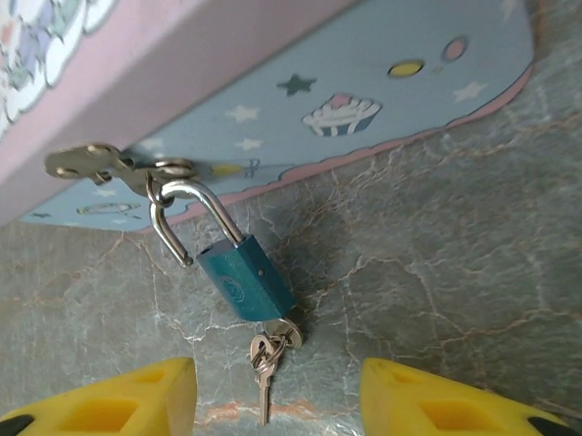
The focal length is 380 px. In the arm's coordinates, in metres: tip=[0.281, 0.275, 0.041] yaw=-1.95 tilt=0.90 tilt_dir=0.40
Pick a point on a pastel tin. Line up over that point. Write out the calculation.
Pastel tin: at (254, 88)
Where the gripper would land: (337, 360)
Error right in the image ≈ 0.018 m (as if seen from straight overhead; perspective puts the point's pixel left of the landing spot)
Error up in the image ≈ 0.058 m
Image right, in the arm's axes = (cos(yaw), sin(yaw)) = (cos(-1.95), sin(-1.95)) = (-0.370, -0.929)
Image up, in the arm's axes = (-sin(yaw), cos(yaw)) = (0.929, -0.370)
Move = error right × image right + error up × image up = 0.018 × (-0.370, -0.929) + 0.058 × (0.929, -0.370) = (0.047, -0.038) m
Goal = tip + move = (0.281, 0.275) + (0.047, -0.038) = (0.328, 0.237) m
Length of the move = √(0.047² + (-0.038)²) = 0.060 m
Lined up before the move (within 0.02 m)? 0.060 ≥ 0.02, so no
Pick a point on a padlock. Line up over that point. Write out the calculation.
Padlock: at (245, 281)
Where the gripper would land: (337, 360)
Error right in the image ≈ -0.017 m
Error up in the image ≈ 0.023 m
Image right, in the arm's axes = (cos(yaw), sin(yaw)) = (cos(-1.95), sin(-1.95)) = (-0.370, -0.929)
Image up, in the arm's axes = (-sin(yaw), cos(yaw)) = (0.929, -0.370)
Move = error right × image right + error up × image up = -0.017 × (-0.370, -0.929) + 0.023 × (0.929, -0.370) = (0.028, 0.007) m
Goal = tip + move = (0.281, 0.275) + (0.028, 0.007) = (0.309, 0.282) m
Length of the move = √(0.028² + 0.007²) = 0.029 m
Lined up before the move (within 0.02 m)? 0.029 ≥ 0.02, so no
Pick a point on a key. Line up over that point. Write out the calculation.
Key: at (295, 331)
Where the gripper would land: (337, 360)
Error right in the image ≈ -0.013 m
Error up in the image ≈ 0.008 m
Image right, in the arm's axes = (cos(yaw), sin(yaw)) = (cos(-1.95), sin(-1.95)) = (-0.370, -0.929)
Image up, in the arm's axes = (-sin(yaw), cos(yaw)) = (0.929, -0.370)
Move = error right × image right + error up × image up = -0.013 × (-0.370, -0.929) + 0.008 × (0.929, -0.370) = (0.012, 0.009) m
Goal = tip + move = (0.281, 0.275) + (0.012, 0.009) = (0.293, 0.284) m
Length of the move = √(0.012² + 0.009²) = 0.015 m
Lined up before the move (within 0.02 m)? 0.015 < 0.02, so yes
